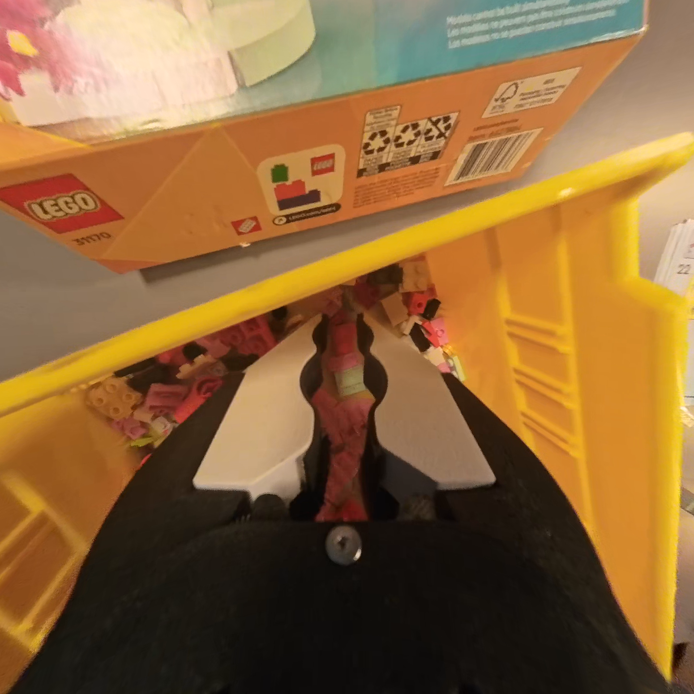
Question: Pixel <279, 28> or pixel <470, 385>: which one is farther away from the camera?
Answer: Pixel <470, 385>.

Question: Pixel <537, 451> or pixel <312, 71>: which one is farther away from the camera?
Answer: Pixel <537, 451>.

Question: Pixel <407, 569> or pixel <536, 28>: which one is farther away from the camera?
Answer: Pixel <536, 28>.

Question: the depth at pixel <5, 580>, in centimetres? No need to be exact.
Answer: About 9 cm.

